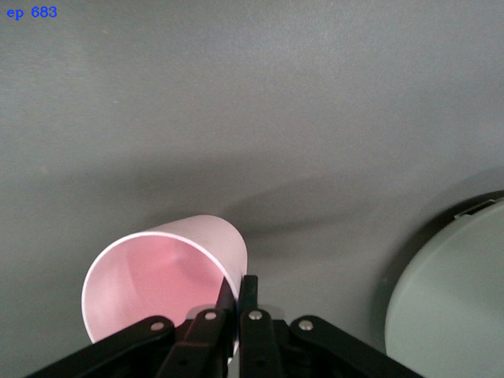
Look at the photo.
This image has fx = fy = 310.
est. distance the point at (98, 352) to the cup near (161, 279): 9.2 centimetres
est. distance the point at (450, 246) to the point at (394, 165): 7.5 centimetres
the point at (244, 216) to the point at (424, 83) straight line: 17.4 centimetres
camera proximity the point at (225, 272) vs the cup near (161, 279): The point at (225, 272)
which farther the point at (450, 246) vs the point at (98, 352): The point at (450, 246)
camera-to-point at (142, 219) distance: 25.5 centimetres
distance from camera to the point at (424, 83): 23.1 centimetres
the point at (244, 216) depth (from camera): 25.9 centimetres
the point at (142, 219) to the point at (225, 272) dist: 14.3 centimetres
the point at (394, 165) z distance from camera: 25.0 centimetres
